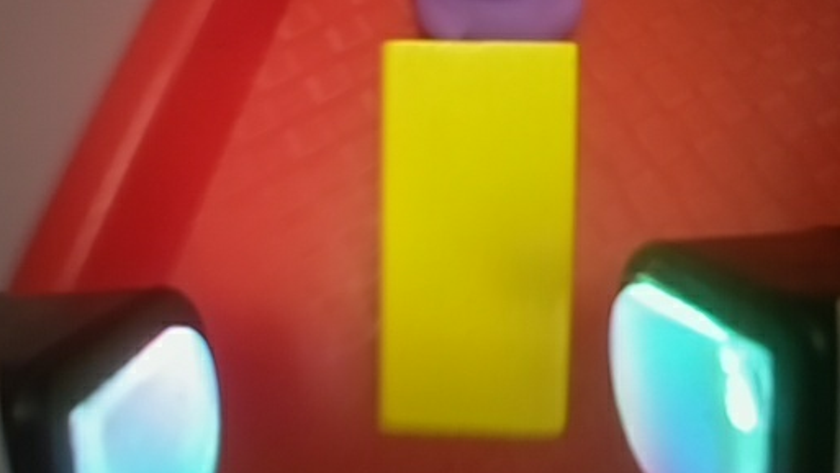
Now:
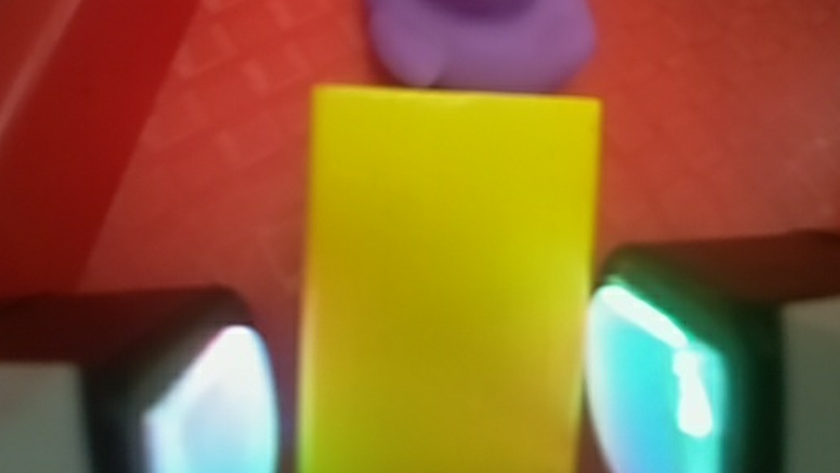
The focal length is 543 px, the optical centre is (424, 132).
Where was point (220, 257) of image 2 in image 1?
[308, 162]
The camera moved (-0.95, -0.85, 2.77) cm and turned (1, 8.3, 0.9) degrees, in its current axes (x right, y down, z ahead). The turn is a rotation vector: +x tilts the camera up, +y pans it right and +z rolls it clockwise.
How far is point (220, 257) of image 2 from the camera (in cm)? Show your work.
Same point in image 1: (308, 162)
Lens distortion: small
Without the rotation = (308, 162) rotated by (-1, -8.3, -0.9) degrees = (223, 176)
Parallax in y = 176 - 257 = -81 px
Pixels from centre = 176 - 132 = 44 px
Depth = (focal length · move down - pixels from centre · move ahead) / parallax = (543 · (-0.85) - 44 · 2.77) / (-81) = (-461.55 - 121.88) / (-81) = -583.43 / (-81) = 7.2 cm
